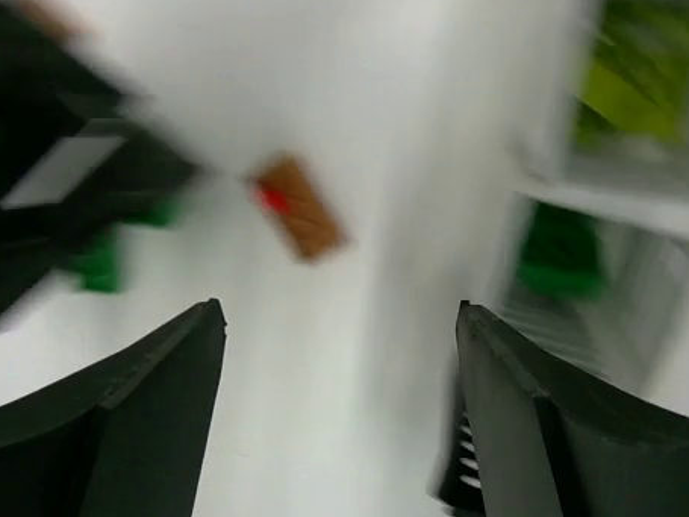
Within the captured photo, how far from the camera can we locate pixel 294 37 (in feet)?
1.03

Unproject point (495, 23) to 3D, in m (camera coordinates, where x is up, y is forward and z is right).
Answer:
(0.118, 0.292, 0.076)

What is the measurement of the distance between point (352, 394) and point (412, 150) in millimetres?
170

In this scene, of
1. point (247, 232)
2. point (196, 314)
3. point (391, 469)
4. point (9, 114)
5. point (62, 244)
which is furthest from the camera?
point (391, 469)

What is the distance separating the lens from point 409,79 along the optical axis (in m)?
0.31

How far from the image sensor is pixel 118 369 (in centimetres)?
10.1

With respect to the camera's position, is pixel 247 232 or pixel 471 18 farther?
pixel 247 232

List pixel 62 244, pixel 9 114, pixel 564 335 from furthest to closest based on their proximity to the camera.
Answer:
pixel 564 335 > pixel 62 244 > pixel 9 114

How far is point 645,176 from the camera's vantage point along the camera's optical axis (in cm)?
22.1

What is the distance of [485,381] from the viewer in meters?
0.12

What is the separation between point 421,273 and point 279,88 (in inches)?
5.28

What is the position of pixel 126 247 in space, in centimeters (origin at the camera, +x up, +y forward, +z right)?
(0.7, 38.7, -14.0)

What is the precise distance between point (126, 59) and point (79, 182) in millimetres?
154

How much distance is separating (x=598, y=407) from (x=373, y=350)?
305mm

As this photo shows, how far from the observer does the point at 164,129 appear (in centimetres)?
34.9

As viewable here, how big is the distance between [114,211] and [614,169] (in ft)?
0.64

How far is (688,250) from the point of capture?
0.23 m

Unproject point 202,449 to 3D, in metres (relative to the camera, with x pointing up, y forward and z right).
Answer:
(-0.042, 0.131, -0.031)

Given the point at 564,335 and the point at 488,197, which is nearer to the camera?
the point at 564,335

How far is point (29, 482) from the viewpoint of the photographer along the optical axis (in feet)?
0.22

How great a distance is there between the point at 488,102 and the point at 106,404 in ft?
0.88

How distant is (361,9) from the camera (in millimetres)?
302

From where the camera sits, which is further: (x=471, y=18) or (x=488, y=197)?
(x=488, y=197)
